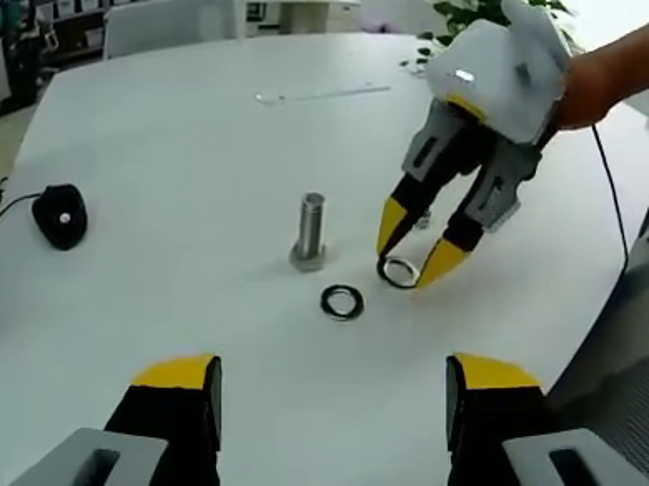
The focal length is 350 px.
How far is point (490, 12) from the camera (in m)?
0.803
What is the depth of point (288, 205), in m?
0.377
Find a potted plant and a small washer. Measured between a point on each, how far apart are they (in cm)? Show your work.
Potted plant: at (478, 2), depth ≈ 84.9 cm
Small washer: at (336, 288), depth ≈ 29.2 cm
Offset in the image plane ≈ 81.3 cm
Depth offset = 84.9 - 29.2 = 55.7 cm
Total distance = √(offset in the image plane² + depth offset²) = √(81.3² + 55.7²) = 98.6 cm
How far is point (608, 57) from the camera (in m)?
0.183
